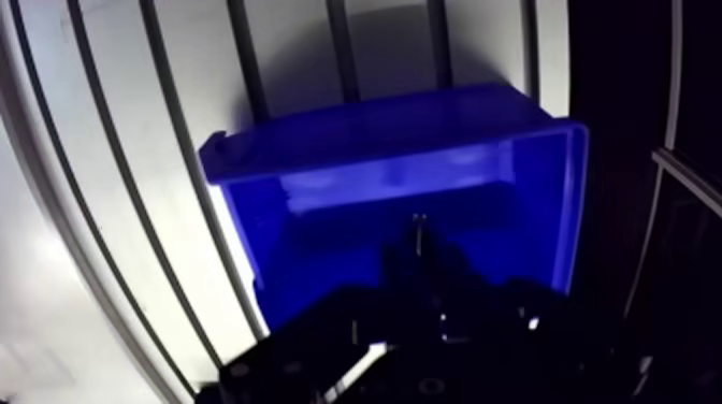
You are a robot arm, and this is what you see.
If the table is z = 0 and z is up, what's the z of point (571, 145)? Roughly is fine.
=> 7 cm
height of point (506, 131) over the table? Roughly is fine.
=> 7 cm
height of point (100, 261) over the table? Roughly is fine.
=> 0 cm
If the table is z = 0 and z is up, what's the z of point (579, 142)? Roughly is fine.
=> 7 cm
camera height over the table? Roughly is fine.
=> 21 cm
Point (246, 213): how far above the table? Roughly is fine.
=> 3 cm
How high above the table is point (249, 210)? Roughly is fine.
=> 3 cm
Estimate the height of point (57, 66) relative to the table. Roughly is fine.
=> 0 cm
